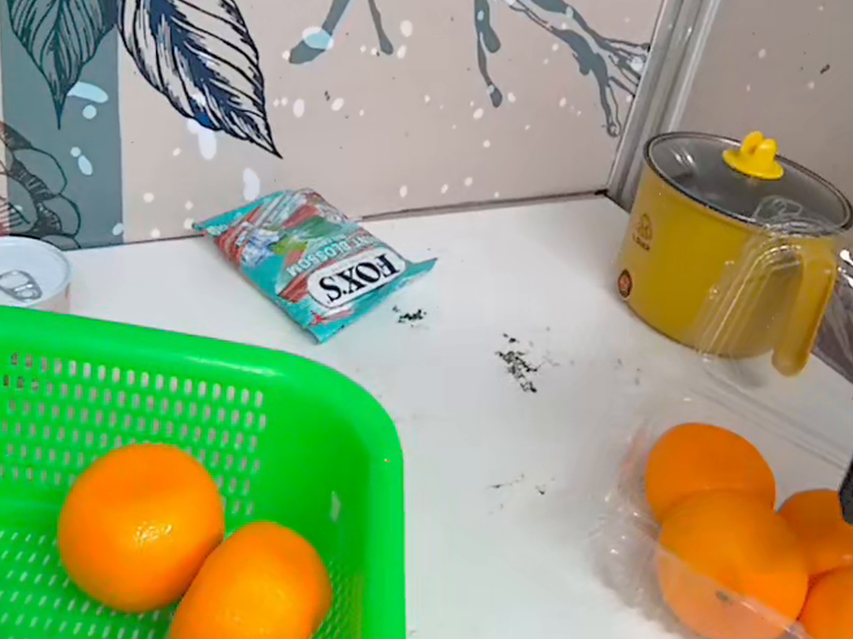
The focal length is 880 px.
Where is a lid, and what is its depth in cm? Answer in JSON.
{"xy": [786, 199], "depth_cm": 69.9}
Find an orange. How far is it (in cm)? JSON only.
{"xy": [249, 616], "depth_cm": 35.6}
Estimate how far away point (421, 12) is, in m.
0.796
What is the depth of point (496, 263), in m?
0.796
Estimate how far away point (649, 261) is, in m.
0.728
